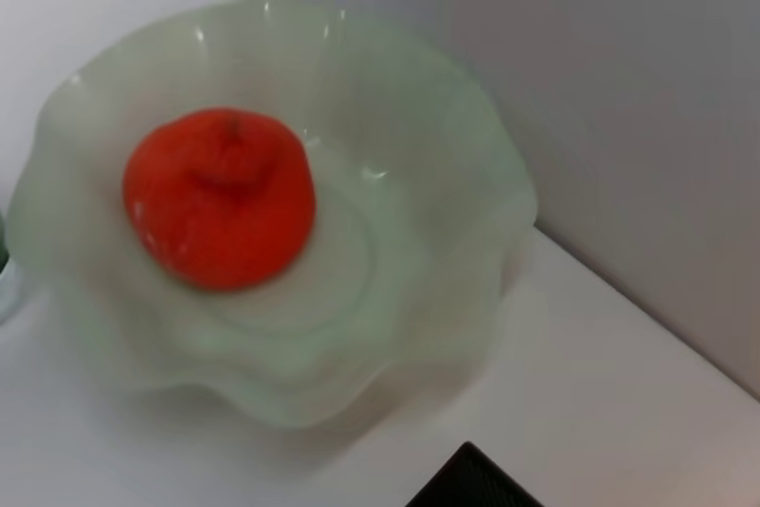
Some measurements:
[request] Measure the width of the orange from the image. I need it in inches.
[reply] 3 in
